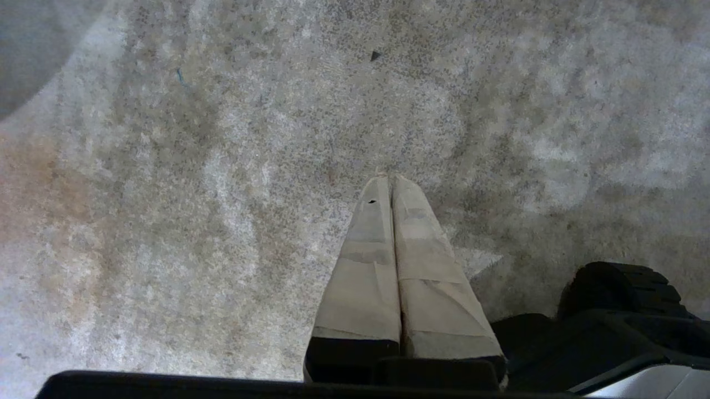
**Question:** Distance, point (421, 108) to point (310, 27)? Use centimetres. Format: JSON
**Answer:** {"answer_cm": 17.2}

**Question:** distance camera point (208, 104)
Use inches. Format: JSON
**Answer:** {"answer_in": 18.4}

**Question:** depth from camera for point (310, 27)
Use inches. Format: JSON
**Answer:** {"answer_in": 17.4}

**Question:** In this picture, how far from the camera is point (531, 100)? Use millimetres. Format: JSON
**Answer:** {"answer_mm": 457}

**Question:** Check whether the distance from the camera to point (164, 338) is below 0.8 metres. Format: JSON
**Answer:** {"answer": true}

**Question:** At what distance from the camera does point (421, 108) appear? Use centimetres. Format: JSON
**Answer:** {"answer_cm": 46.4}

